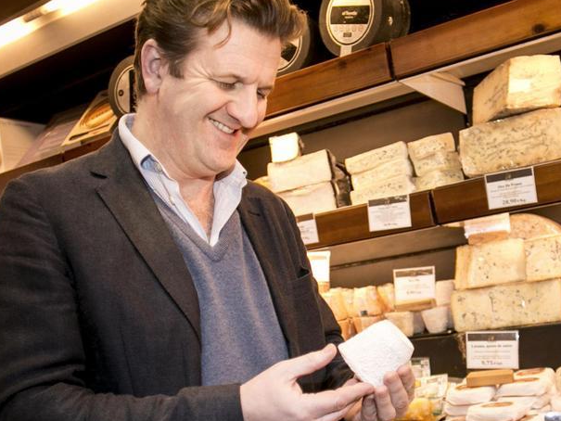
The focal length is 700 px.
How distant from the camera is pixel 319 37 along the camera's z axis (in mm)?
2871

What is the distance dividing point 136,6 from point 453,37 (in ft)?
4.70

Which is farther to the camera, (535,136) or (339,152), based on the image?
(339,152)

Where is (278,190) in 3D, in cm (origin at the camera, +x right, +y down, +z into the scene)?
(0, -8, 281)

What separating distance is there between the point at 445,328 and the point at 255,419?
1631 millimetres

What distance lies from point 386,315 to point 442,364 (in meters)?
0.30

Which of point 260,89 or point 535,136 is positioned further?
point 535,136

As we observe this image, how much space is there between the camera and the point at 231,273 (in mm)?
1513

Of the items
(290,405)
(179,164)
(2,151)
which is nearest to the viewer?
(290,405)

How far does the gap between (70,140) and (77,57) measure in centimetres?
52

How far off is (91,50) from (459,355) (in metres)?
2.26

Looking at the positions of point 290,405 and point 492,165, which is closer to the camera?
point 290,405

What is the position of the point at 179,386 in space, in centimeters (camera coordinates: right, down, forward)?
(-18, 32, 133)

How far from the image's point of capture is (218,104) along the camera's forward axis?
56.6 inches

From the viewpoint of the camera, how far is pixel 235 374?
1419 millimetres

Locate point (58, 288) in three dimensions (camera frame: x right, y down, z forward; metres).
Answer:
(-0.38, 0.14, 1.29)

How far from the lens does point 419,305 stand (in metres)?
2.65

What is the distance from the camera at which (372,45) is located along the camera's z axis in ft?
7.83

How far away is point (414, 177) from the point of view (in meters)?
2.56

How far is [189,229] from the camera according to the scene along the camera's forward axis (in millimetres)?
1505

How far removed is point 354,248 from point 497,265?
891 mm

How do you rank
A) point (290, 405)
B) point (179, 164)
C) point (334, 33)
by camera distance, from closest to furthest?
point (290, 405)
point (179, 164)
point (334, 33)

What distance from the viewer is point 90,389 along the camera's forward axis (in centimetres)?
132
